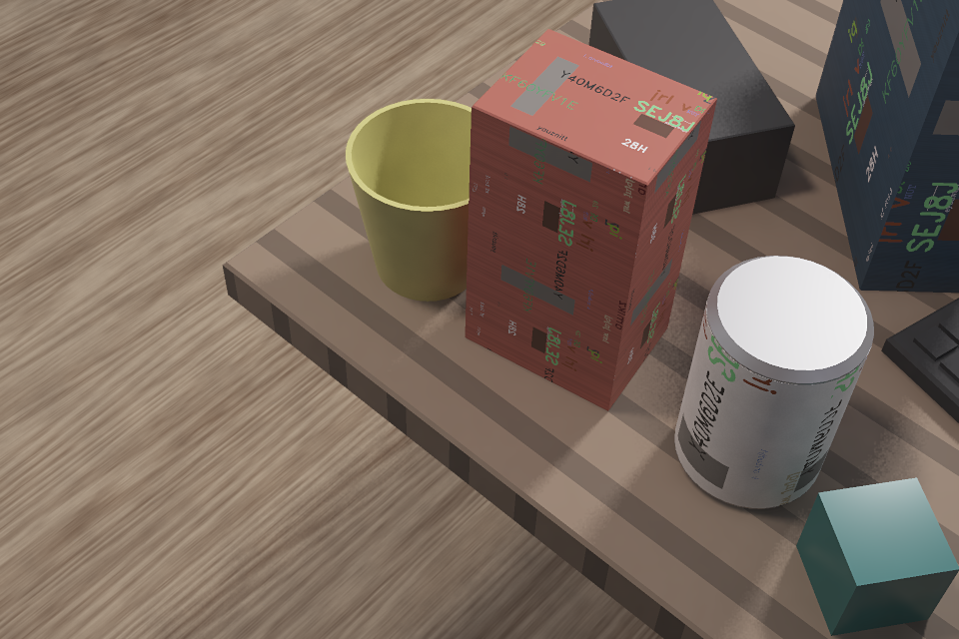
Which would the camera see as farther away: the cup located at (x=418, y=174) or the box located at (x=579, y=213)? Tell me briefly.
Looks like the cup.
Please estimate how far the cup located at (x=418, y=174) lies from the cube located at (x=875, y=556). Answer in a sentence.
My estimate is 12.6 in.
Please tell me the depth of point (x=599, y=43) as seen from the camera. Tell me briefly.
Depth: 31.6 in.
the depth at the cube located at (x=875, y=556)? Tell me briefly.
About 22.4 in.
